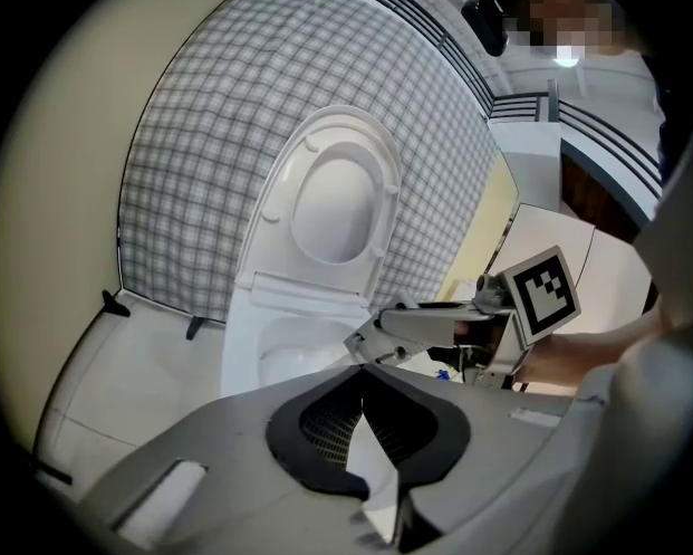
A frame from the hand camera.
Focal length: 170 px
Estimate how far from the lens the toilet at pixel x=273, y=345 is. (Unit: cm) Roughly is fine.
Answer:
~35 cm.
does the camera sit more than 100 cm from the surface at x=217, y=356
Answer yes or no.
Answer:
No.
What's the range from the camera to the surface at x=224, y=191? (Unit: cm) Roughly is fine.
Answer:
~49 cm.
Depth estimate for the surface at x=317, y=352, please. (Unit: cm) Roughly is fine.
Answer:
~41 cm.
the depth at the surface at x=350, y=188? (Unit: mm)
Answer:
~449 mm.
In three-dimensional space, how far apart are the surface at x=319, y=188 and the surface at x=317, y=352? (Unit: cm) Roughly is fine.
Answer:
~43 cm.
